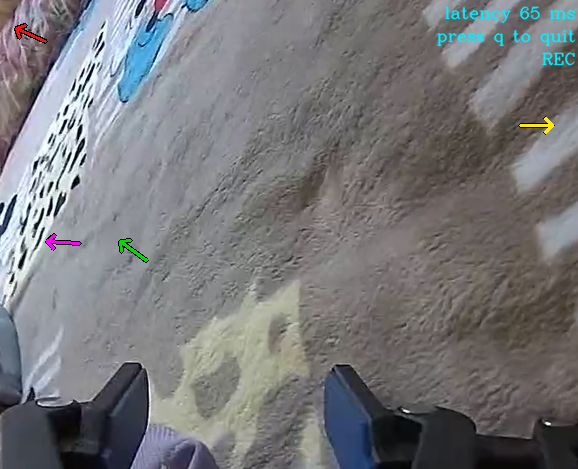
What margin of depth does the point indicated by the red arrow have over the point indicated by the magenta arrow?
52.7 centimetres
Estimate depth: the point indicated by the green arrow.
35.3 centimetres
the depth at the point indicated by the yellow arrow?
13.3 centimetres
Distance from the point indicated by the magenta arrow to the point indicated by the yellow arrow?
49.5 centimetres
